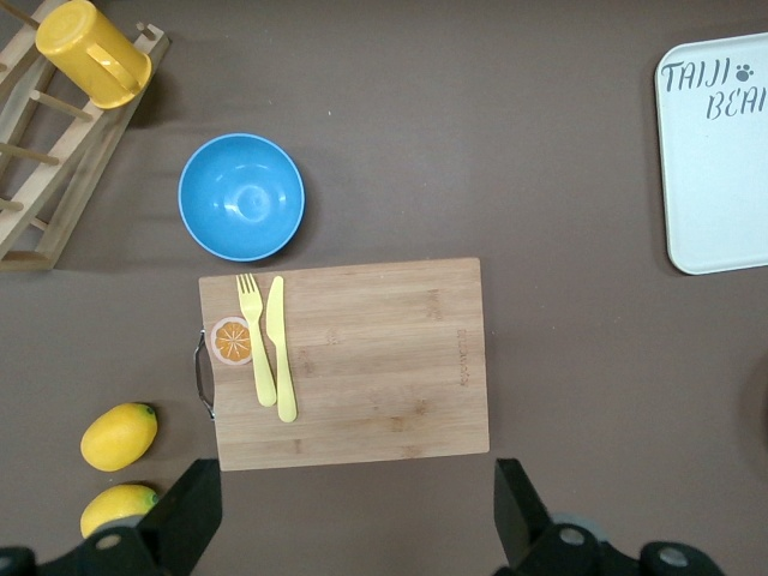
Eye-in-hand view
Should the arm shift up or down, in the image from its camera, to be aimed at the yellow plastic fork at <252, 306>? It has to go up to point at the yellow plastic fork at <252, 306>.
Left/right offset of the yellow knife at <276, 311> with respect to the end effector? From here, 4.7 inches left.
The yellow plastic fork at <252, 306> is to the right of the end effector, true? no
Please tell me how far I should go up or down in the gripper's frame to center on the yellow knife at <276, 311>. Go 0.3 inches up.
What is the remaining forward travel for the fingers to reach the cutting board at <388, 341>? Something like 15.1 inches.
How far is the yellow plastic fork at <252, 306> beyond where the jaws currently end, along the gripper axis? 14.9 inches forward.
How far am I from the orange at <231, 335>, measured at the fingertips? It's 16.5 inches.
